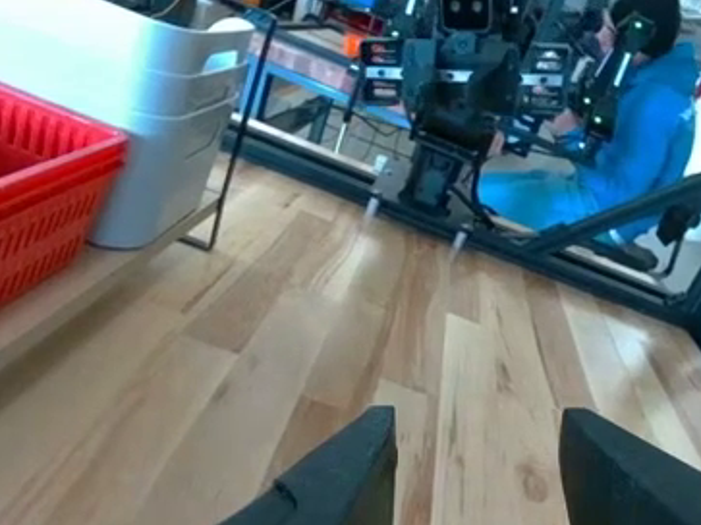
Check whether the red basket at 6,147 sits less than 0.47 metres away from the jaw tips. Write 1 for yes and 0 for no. 1
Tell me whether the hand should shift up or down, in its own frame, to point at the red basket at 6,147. up
